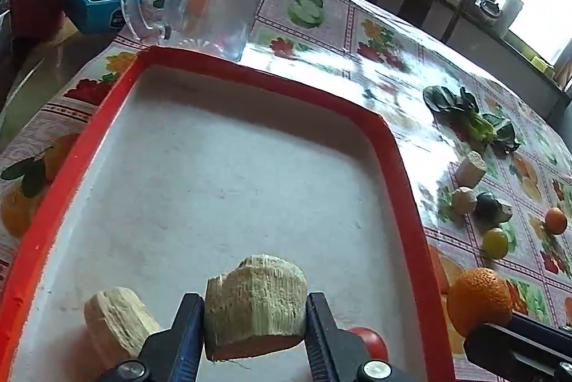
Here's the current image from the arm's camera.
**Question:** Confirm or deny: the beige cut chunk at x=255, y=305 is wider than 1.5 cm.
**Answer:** Yes

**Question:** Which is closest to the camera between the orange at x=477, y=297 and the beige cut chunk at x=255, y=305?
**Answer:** beige cut chunk

